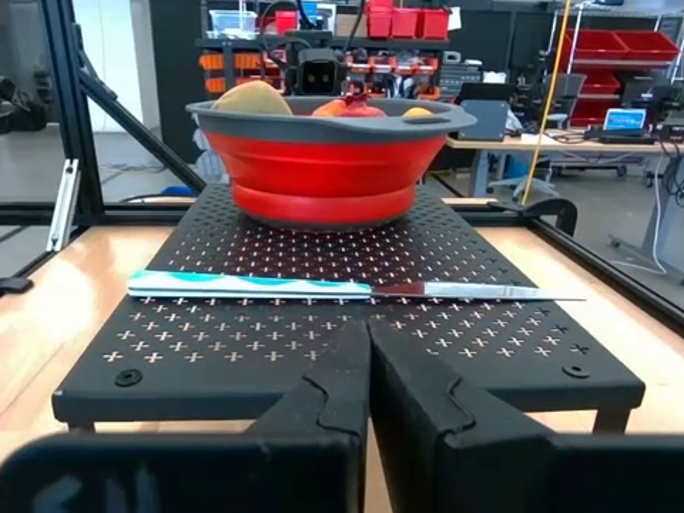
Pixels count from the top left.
is the spot at (39, 365) further away than 20 centimetres from cam Yes
Say whether the spot at (637, 36) sits closer to the lens than the spot at (402, 56) does. No
Camera-to-spot at (584, 277) range? Reply in plain English. I'd say 60 centimetres.
